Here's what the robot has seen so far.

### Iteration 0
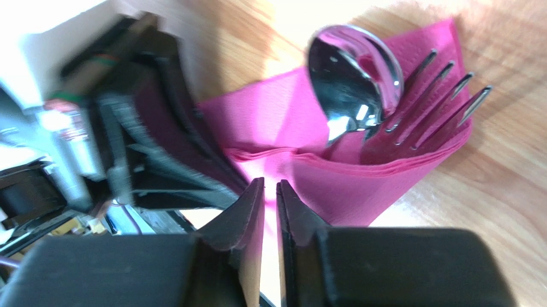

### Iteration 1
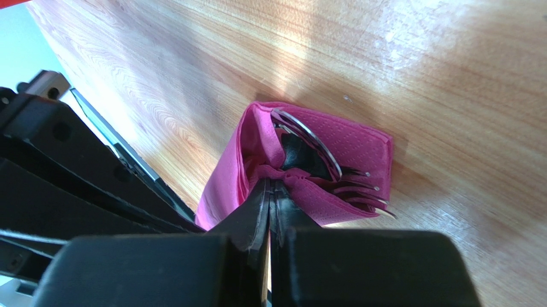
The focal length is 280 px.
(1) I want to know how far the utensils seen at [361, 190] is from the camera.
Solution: 4.3in.
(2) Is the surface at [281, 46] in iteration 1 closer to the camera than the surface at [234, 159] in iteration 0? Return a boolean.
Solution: True
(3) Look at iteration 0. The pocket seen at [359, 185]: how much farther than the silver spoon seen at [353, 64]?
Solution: 1.0in.
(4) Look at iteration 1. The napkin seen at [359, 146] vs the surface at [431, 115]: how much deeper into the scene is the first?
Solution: 0.9in.
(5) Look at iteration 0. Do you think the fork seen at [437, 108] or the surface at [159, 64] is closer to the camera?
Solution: The fork seen at [437, 108].
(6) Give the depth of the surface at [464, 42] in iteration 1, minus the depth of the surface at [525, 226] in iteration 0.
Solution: -1.3in.
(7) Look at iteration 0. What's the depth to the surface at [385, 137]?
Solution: 4.1in.
